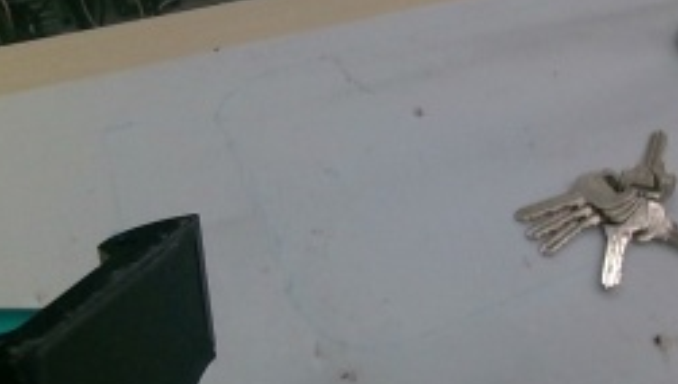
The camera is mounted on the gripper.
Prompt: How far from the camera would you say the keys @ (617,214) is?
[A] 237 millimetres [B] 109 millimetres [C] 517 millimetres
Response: A

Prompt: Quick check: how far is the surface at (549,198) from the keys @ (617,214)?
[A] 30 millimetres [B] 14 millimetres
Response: A

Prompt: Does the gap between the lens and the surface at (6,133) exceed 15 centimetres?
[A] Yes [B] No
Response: A

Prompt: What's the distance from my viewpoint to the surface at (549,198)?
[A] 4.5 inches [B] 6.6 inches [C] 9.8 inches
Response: C

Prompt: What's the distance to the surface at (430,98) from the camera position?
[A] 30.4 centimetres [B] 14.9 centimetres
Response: A

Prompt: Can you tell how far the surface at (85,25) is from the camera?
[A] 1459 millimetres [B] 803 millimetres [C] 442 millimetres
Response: A

